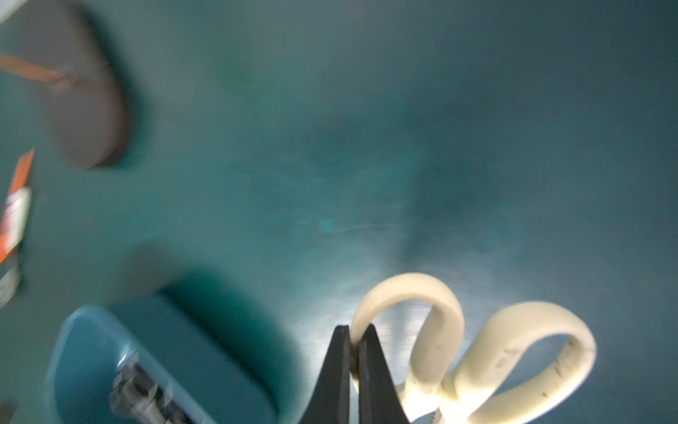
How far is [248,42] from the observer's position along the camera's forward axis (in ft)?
0.846

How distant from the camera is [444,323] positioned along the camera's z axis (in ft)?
0.311

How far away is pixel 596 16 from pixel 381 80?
0.161 metres

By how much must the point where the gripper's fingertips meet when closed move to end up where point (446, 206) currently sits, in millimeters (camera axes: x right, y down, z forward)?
(90, -54, 116)

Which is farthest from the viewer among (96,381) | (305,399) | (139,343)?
(96,381)

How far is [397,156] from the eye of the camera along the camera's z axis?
0.721 ft

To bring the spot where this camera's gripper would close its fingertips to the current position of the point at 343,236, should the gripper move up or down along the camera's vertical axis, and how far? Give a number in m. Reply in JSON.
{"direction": "up", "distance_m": 0.027}

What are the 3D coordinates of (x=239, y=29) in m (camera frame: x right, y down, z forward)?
(-0.109, -0.185, 0.260)

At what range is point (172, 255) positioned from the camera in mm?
297

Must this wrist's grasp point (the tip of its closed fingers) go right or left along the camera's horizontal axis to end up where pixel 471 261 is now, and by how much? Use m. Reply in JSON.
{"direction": "right", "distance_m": 0.110}

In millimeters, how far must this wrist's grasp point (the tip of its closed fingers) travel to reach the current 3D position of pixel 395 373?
169

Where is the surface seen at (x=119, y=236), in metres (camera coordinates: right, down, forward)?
(-0.299, 0.033, 0.323)

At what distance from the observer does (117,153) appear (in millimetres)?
309

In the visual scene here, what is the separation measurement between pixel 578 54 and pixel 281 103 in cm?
25.3

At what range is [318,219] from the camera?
0.796 ft

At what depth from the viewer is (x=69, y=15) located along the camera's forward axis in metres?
0.300

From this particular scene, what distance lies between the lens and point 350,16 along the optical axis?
227 mm

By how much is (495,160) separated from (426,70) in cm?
9.4

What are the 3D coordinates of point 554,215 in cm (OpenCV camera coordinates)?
(17.2, 0.4, 18.9)

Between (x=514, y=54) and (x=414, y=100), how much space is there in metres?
0.081

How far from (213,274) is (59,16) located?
36.9 cm

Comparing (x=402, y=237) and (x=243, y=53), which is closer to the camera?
(x=402, y=237)

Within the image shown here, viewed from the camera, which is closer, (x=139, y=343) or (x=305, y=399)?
(x=139, y=343)

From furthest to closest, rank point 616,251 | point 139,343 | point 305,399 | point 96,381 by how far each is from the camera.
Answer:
point 96,381 > point 305,399 > point 139,343 > point 616,251

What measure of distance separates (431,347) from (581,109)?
0.209 m

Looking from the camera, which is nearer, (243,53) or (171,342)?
(171,342)

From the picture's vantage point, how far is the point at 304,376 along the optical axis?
254 mm
